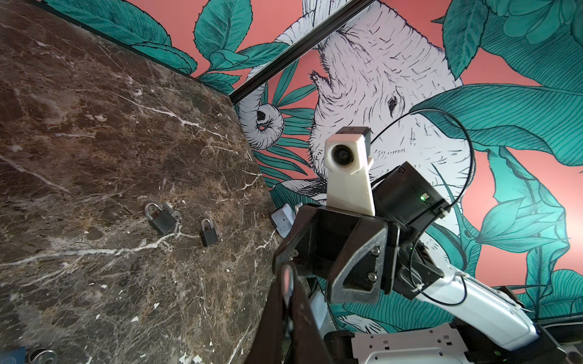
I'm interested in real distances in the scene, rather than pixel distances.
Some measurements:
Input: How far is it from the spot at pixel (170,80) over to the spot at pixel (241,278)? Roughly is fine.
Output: 47 cm
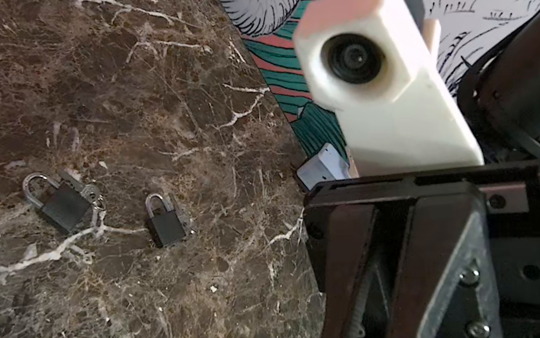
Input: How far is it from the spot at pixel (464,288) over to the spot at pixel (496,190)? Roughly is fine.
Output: 4 cm
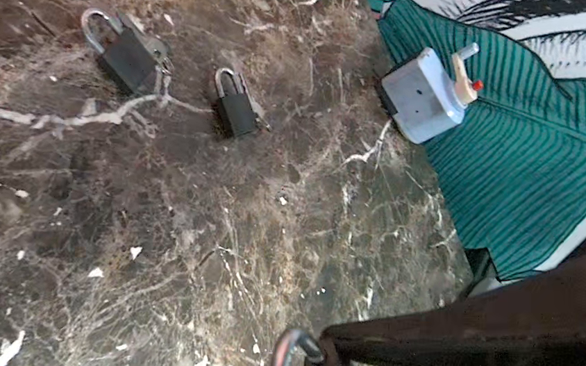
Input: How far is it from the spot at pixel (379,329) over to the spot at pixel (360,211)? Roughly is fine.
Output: 34 cm
